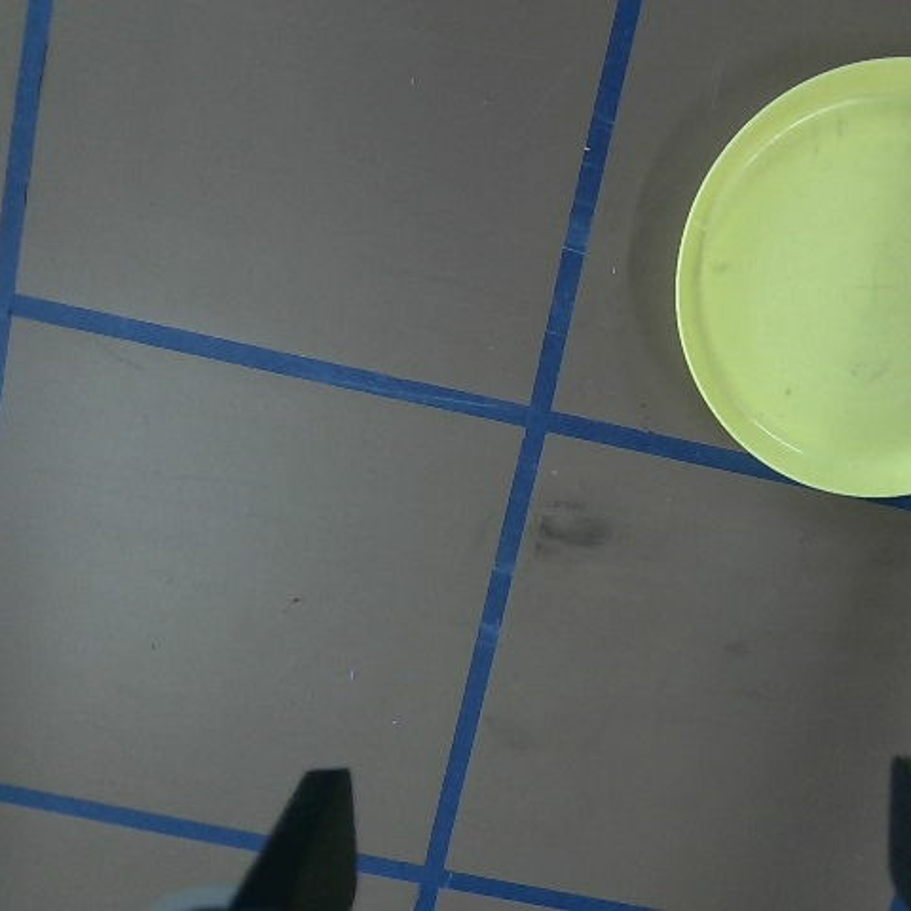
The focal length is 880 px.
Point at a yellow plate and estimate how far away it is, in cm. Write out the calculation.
Position in the image: (889, 279)
Edge pixels: (890, 59), (890, 494)
Apparent size = 494 - 59 = 435 px
Actual size ≈ 18.5 cm
Distance from the camera = focal length * actual size / apparent size = 880 * 18.5 / 435 = 37.4 cm
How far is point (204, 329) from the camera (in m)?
0.393
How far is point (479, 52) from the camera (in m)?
0.373
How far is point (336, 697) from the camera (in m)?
0.427
